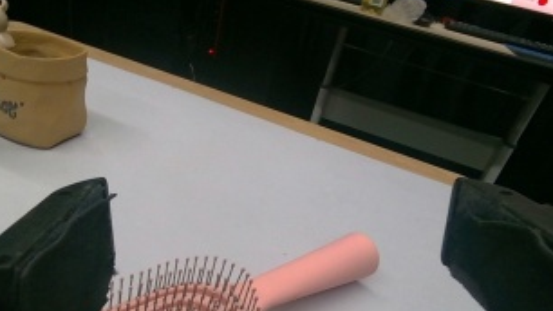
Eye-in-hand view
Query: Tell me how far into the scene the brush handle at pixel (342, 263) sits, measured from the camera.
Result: 23.5 centimetres
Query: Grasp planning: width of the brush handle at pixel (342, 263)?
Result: 2.1 centimetres
